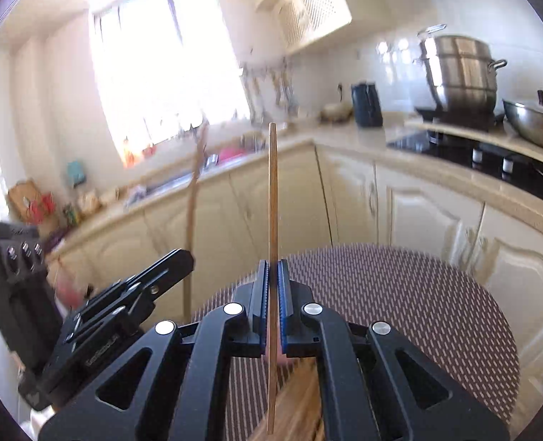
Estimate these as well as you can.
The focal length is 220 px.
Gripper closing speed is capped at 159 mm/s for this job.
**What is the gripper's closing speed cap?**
159 mm/s

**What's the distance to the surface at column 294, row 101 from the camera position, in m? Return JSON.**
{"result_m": 1.447}

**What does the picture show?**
A kitchen with cream cabinets, a black stovetop with a metal pot, and a dark dotted round surface, with a black gripper and a long thin wooden stick in front.

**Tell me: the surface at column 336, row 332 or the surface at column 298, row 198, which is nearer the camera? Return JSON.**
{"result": "surface at column 336, row 332"}

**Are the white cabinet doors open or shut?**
Shut

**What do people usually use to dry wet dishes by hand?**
A dish towel

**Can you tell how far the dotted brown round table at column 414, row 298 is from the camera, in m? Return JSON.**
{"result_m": 0.285}

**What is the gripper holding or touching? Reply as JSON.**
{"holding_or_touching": "long thin wooden stick"}

